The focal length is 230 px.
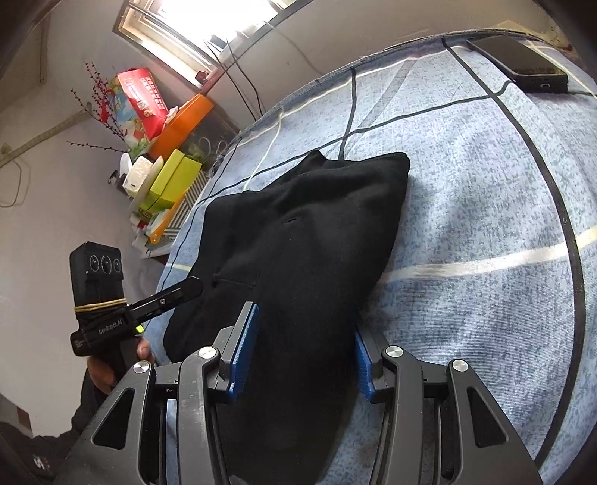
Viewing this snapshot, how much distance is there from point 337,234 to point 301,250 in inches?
1.00

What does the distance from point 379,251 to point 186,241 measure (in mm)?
373

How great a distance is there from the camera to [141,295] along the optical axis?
3.362 feet

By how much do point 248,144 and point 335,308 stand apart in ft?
1.491

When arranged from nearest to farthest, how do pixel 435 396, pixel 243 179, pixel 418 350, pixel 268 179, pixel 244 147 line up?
pixel 435 396 < pixel 418 350 < pixel 268 179 < pixel 243 179 < pixel 244 147

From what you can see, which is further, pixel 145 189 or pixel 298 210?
pixel 145 189

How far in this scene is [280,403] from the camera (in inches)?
4.02

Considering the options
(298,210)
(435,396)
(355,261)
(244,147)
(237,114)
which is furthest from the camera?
(237,114)

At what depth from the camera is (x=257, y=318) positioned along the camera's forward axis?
0.117 metres

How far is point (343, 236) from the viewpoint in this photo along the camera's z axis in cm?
12.4

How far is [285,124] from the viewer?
1.204 ft

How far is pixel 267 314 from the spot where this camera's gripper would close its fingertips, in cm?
1.9

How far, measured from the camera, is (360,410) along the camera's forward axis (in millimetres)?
88

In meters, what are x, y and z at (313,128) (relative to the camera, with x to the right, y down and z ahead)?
(0.023, -0.169, 0.286)

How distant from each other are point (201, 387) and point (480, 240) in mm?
136

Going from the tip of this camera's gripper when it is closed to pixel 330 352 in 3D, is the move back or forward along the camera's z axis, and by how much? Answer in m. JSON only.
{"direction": "back", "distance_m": 0.030}

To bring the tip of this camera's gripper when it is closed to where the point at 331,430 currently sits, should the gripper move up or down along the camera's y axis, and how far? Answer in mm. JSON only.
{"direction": "down", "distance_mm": 54}

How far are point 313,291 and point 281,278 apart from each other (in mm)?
28

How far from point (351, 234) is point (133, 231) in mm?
1246

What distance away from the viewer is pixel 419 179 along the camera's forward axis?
0.438 ft

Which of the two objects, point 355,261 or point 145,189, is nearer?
point 355,261

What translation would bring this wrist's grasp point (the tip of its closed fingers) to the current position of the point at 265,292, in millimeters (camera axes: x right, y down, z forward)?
(-21, -10, 12)

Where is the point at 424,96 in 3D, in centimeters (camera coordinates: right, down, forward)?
(13.1, -15.9, 17.0)

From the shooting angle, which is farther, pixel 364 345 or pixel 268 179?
pixel 268 179

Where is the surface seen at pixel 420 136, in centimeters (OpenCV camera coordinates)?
(9.9, -9.1, 14.8)

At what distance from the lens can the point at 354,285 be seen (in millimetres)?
110

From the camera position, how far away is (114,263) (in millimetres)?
217
